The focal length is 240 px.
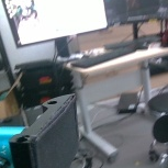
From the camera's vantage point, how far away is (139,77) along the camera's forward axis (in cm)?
193.7

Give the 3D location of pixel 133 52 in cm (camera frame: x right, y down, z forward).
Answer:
(31.7, -20.5, 151.6)

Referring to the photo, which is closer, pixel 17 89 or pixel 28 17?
pixel 28 17

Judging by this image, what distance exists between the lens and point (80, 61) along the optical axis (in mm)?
1415

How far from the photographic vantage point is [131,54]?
149.7cm

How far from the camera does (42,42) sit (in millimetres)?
1507

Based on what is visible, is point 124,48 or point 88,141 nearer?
point 124,48

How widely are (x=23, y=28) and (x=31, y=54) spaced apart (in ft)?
4.851

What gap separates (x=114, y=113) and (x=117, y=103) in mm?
237

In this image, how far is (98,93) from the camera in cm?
181.1

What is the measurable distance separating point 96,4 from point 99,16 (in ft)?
0.232

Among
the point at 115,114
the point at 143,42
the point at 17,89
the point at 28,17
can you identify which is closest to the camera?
the point at 28,17

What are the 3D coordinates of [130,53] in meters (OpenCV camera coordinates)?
(0.293, -0.196, 1.501)

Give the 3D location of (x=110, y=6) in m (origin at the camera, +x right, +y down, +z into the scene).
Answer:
(0.190, -0.545, 1.704)

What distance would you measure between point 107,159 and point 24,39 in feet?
2.919

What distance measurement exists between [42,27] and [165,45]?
2.540ft

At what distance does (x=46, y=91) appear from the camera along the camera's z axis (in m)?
2.693

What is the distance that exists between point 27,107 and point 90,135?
44.26 inches

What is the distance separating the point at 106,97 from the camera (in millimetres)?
1841

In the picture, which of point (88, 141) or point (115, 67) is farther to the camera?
point (88, 141)

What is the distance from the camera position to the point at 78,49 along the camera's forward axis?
7.891ft

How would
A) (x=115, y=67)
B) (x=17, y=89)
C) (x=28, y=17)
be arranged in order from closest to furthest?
(x=115, y=67) → (x=28, y=17) → (x=17, y=89)

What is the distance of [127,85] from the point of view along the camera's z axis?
1.910 m
